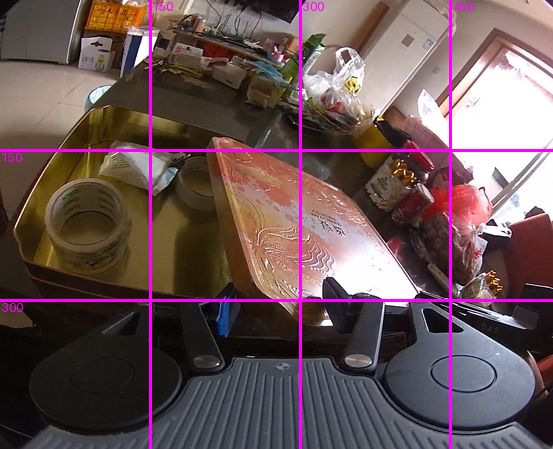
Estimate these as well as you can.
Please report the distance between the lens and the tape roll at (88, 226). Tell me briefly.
Estimated at 23.4cm.
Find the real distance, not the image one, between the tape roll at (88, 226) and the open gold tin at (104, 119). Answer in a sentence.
It comes to 16.3cm.
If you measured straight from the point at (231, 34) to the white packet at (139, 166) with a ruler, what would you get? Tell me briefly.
Approximately 223.7cm.
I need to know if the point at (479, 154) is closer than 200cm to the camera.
Yes.
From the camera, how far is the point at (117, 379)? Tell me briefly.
About 4.6cm.
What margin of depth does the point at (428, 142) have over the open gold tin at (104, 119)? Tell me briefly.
50.8cm farther.
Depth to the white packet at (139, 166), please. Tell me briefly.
27.7cm or so.
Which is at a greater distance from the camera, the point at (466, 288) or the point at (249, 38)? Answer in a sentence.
The point at (249, 38) is the farther one.
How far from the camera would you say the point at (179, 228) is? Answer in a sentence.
It's roughly 31.8cm from the lens.
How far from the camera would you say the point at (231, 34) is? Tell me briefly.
Somewhere near 180.8cm.
